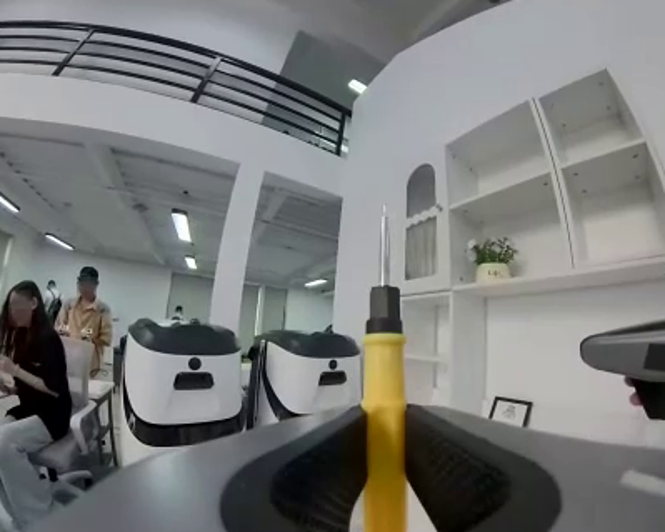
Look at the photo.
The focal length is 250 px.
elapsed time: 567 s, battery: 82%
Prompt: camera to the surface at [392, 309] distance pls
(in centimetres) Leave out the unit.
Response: 10.7

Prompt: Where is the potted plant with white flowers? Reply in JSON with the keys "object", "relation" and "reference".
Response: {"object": "potted plant", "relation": "on", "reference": "white shelf"}

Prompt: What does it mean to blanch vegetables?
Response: Boil them briefly, then cool them in ice water.

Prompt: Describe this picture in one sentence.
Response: A yellow-handled tool with a thin metal tip is held upright between black gripper fingers in a bright white room with shelves, two white and black machines, and people on the left.

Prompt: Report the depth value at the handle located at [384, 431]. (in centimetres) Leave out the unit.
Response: 9.3

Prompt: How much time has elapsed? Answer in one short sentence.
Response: The elapsed time is 567 seconds.

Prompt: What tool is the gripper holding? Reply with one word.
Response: Screwdriver

